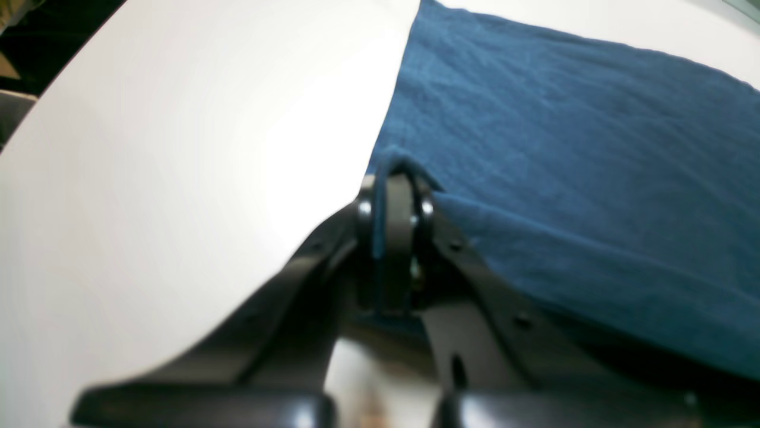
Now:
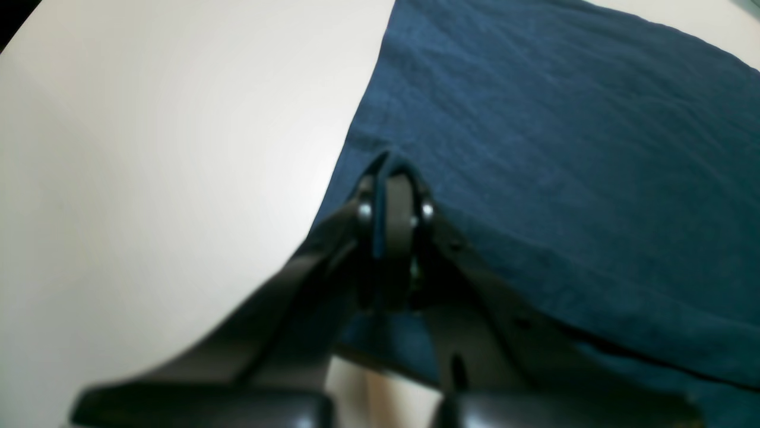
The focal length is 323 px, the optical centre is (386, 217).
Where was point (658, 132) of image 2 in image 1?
[648, 146]
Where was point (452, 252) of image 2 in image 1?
on the gripper
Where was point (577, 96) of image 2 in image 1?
[571, 117]
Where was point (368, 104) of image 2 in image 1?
[387, 131]
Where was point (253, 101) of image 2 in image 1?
[288, 131]
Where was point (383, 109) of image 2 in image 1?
[400, 134]
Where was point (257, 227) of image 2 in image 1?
[296, 237]
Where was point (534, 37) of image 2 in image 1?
[530, 68]
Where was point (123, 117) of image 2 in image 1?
[180, 148]
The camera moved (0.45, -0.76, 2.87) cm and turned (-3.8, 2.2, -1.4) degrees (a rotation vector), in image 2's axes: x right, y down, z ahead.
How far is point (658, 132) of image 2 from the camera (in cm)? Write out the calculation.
Match in image 1: (648, 146)
Lens distortion: small
With the camera's turn undone = (648, 146) rotated by (3.8, -2.2, 1.4) degrees = (634, 132)
Shift in x = 634 - 658 = -24 px
Pixels from centre = 634 - 386 = 248 px
Depth = (focal length · move right - pixels from centre · move ahead) / shift = (323 · 0.45 - 248 · 2.87) / (-24) = (145.35 - 711.76) / (-24) = -566.41 / (-24) = 23.6 cm
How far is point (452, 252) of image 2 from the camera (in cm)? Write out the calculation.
Match in image 1: it moves with the camera, so can't triangulate
Estimated depth ≈ 8.2 cm
